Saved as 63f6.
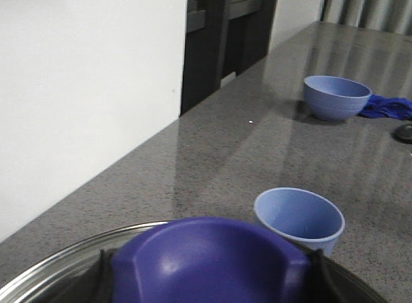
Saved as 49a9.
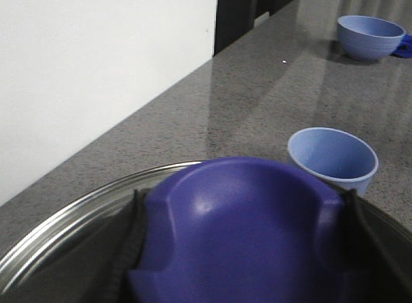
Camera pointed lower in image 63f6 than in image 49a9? no
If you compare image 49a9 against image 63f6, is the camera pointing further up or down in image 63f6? up
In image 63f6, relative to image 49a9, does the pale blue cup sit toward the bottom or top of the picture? bottom
